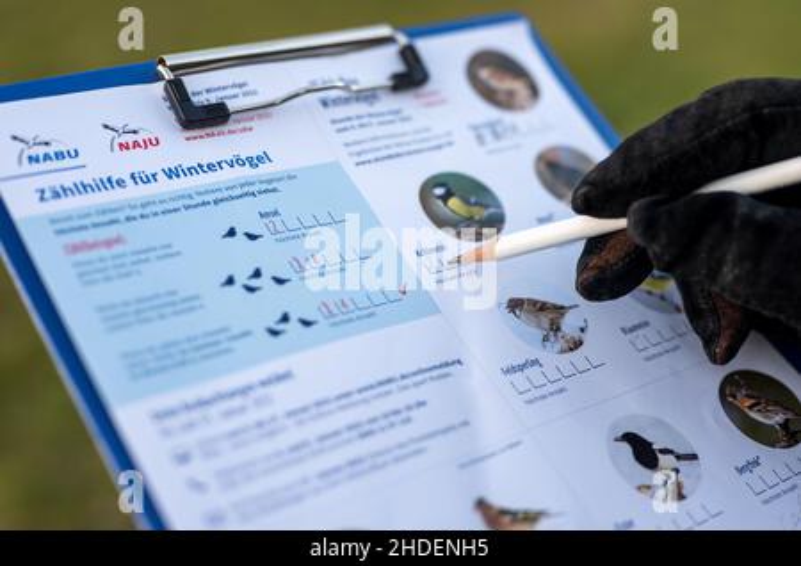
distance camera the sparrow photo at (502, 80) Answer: 63.4cm
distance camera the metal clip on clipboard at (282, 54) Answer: 59.0cm
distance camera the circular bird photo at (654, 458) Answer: 52.0cm
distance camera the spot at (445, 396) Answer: 51.0cm
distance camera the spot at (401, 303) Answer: 52.9cm
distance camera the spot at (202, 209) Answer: 52.8cm
